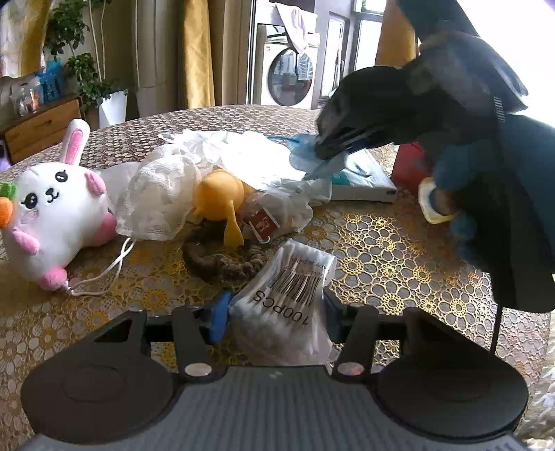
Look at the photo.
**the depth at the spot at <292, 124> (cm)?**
Its depth is about 47.1 cm.

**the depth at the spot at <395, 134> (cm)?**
Its depth is about 13.1 cm.

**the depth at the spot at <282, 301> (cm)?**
Its depth is about 13.4 cm.

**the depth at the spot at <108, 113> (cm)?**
Its depth is about 119.6 cm.

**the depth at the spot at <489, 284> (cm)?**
Its depth is about 19.3 cm.

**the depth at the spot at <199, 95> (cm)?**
Its depth is about 133.9 cm.

